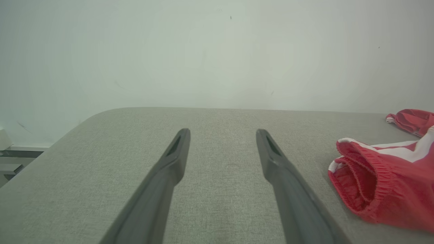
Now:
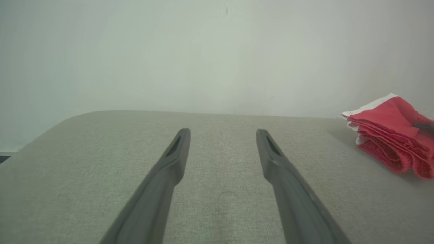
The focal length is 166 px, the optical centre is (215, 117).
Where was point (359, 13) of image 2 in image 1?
[353, 13]
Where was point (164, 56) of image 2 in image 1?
[175, 59]
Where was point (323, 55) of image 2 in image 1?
[320, 53]
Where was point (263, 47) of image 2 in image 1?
[264, 48]
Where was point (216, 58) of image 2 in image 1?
[222, 59]
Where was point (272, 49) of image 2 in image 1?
[272, 49]
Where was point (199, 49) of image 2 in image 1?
[206, 52]
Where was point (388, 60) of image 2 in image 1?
[384, 56]
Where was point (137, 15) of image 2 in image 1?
[152, 23]
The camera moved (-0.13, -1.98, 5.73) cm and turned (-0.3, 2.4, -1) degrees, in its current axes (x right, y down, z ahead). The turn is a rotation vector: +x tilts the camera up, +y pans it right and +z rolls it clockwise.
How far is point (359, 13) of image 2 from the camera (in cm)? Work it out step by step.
In image 1: (353, 13)
Lens distortion: too large to triangulate
Estimated depth ≈ 47.7 cm
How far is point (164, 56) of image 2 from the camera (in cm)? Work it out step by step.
In image 1: (175, 59)
Lens distortion: small
With the camera's turn undone = (175, 59) rotated by (0.3, -2.4, 1) degrees = (169, 57)
Parallax in x = 169 - 164 = 5 px, too small to triangulate
Estimated depth ≈ 49.6 cm
